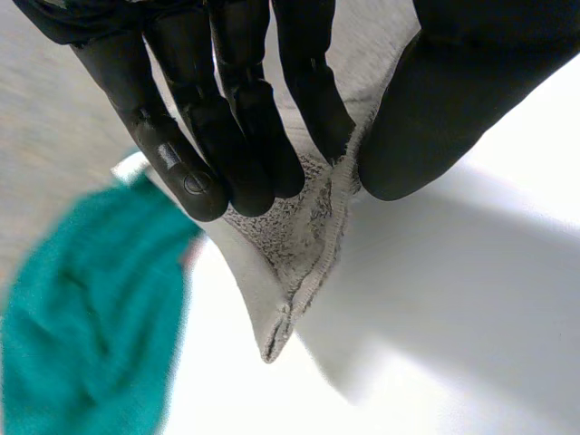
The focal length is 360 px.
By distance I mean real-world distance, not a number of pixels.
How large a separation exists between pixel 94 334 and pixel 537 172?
0.34 m

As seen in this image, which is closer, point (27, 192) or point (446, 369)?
point (446, 369)

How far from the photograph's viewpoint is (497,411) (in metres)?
0.14

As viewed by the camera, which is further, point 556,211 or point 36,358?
point 36,358

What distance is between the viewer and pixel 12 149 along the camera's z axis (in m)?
0.54

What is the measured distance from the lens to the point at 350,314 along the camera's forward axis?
0.18 m

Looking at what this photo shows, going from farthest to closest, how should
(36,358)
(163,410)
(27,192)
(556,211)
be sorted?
(27,192) → (36,358) → (163,410) → (556,211)

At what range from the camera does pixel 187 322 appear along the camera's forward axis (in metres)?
0.28

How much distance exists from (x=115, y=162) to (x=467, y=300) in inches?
24.50

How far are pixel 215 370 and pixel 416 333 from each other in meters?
0.14

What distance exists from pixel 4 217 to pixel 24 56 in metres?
0.25

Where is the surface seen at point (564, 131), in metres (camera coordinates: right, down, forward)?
(0.123, -0.040, 0.159)

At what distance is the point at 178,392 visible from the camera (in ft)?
0.83

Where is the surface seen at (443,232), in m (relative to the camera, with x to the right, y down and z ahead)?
(0.074, 0.006, 0.171)

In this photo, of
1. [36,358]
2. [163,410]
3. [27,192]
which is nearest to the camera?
[163,410]

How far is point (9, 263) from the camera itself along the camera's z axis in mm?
573

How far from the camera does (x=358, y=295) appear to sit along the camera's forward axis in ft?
0.61

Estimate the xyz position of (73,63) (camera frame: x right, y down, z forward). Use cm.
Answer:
(-34.2, -24.7, 55.5)

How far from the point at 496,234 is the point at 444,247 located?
23mm

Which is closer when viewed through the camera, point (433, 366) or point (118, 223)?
point (433, 366)

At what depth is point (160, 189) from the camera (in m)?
0.37

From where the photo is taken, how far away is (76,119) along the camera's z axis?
575mm

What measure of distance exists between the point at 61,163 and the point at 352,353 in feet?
1.95
